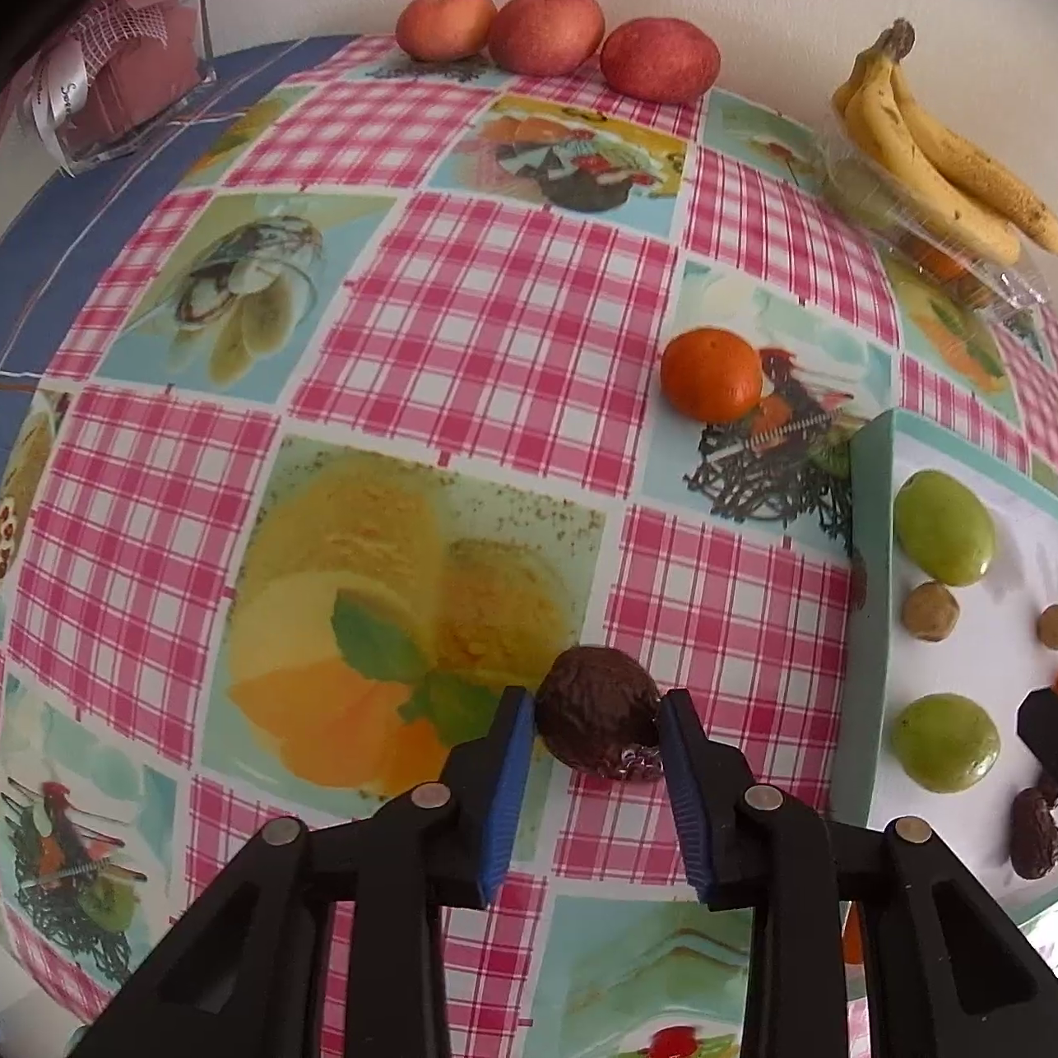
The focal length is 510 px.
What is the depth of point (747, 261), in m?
0.197
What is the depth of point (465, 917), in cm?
12.8
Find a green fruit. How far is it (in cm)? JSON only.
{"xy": [940, 521], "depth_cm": 15.8}
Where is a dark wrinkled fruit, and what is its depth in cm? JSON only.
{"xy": [597, 703], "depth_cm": 12.1}
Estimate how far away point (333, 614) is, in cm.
14.0
